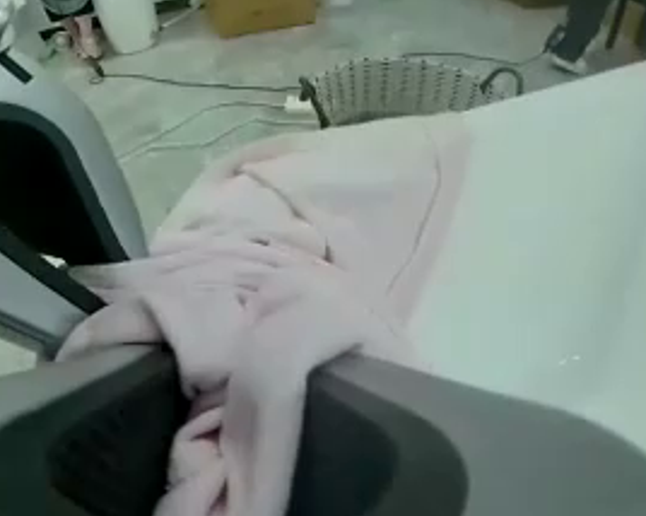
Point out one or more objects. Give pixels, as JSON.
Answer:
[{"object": "cloth", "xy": [312, 215]}]

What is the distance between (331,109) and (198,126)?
2.201 feet

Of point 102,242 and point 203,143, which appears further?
point 203,143

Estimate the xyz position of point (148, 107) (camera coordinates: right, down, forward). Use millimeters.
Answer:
(-713, -607, 1288)

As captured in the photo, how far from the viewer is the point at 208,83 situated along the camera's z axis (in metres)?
1.413

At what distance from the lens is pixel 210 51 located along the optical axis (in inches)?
63.03

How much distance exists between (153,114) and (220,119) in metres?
0.300

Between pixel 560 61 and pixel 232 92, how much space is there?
5.441 ft

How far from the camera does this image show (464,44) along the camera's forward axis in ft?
5.560

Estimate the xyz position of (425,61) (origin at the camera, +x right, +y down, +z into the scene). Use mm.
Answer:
(239, -407, 719)

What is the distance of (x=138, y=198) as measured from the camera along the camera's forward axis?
3.309 ft

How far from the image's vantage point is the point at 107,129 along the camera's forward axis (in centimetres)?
119.7

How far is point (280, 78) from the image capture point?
4.716 ft

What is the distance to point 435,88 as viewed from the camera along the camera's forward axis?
754mm

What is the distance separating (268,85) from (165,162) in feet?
1.964

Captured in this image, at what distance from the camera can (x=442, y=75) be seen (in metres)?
0.727

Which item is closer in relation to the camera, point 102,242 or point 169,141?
point 102,242

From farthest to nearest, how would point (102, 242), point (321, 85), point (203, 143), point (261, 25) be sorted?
point (261, 25), point (203, 143), point (321, 85), point (102, 242)
